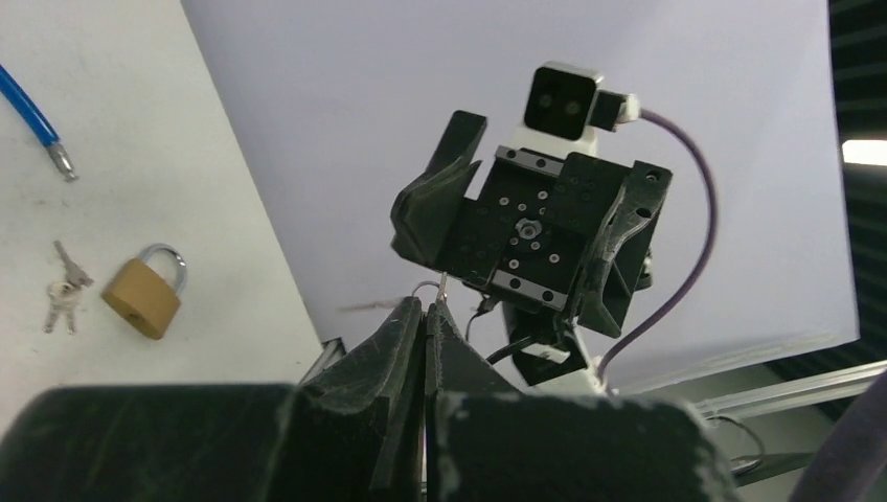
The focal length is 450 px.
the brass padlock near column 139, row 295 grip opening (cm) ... 6.5
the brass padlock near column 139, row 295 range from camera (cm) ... 42.2
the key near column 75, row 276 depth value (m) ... 0.384
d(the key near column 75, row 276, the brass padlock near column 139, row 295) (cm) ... 5.2
